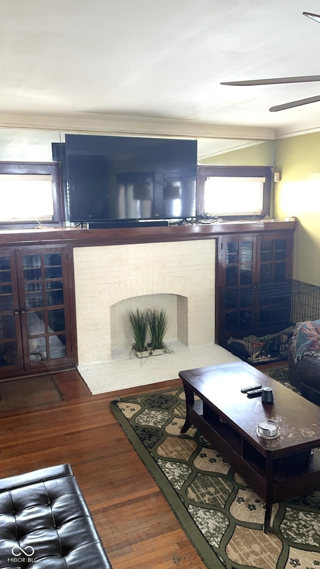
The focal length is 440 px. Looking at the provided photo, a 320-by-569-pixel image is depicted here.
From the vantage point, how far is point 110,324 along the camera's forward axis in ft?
15.9

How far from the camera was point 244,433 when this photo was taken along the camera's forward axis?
243cm

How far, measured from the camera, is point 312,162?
5.03 metres

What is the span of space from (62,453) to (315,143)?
411 centimetres

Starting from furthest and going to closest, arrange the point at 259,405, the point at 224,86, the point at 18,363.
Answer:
the point at 18,363
the point at 224,86
the point at 259,405

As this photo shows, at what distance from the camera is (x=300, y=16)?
6.74 ft

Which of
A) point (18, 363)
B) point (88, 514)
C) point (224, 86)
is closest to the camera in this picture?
point (88, 514)

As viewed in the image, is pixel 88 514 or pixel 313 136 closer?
pixel 88 514

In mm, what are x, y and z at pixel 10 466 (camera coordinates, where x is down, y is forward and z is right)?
(1175, 2863, -968)

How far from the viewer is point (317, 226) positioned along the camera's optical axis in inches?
199

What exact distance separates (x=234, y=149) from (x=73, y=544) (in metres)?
4.61

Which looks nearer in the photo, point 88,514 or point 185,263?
point 88,514

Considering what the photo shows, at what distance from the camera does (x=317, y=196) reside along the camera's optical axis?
5012 mm

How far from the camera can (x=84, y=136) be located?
14.0ft

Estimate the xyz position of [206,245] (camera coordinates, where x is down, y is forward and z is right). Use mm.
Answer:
(-439, 4949, 523)

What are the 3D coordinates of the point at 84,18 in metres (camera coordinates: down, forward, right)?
(-1.22, 2.03, -0.34)

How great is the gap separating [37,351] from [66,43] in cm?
289

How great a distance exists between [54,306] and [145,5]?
2.99m

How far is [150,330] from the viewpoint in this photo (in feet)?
16.2

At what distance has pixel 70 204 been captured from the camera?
430 centimetres

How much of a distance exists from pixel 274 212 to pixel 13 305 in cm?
346

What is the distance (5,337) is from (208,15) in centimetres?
325
